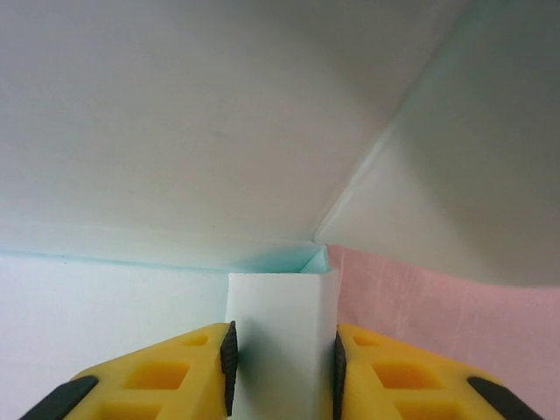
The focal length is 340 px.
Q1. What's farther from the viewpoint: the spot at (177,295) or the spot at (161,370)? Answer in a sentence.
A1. For the spot at (177,295) versus the spot at (161,370), the deeper object is the spot at (177,295).

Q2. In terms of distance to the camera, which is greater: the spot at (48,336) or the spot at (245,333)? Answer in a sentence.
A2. Between the spot at (245,333) and the spot at (48,336), the one that lies farther from the camera is the spot at (48,336).

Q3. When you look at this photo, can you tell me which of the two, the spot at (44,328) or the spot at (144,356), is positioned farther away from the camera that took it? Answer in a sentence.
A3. Of the pair the spot at (44,328) and the spot at (144,356), the one farther out is the spot at (44,328).

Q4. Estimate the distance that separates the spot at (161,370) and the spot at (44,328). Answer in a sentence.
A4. The distance from the spot at (161,370) to the spot at (44,328) is 77 mm.

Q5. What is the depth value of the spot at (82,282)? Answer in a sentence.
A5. The range from the camera to the spot at (82,282) is 119 mm.

